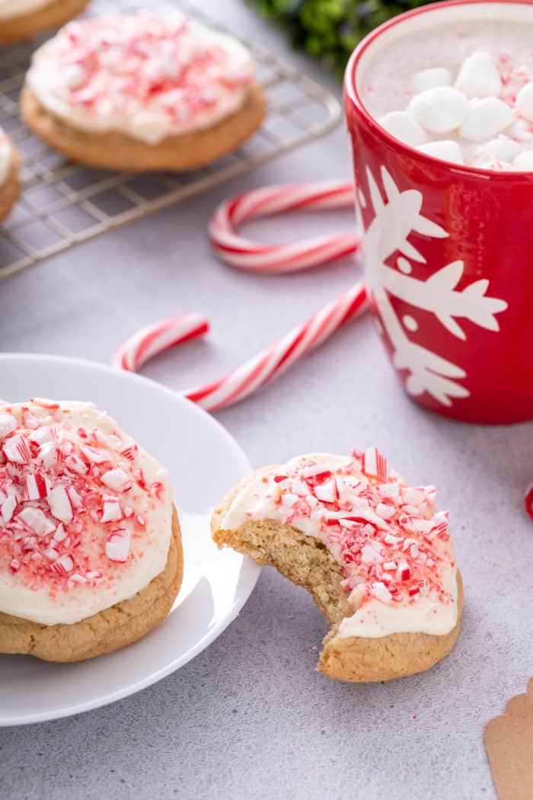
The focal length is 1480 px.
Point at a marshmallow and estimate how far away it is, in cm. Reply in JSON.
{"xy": [439, 109], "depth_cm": 46.3}
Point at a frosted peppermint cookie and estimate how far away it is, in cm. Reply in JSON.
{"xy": [355, 558], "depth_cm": 42.4}
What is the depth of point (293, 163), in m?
0.66
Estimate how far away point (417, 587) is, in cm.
42.1
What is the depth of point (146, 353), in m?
0.54
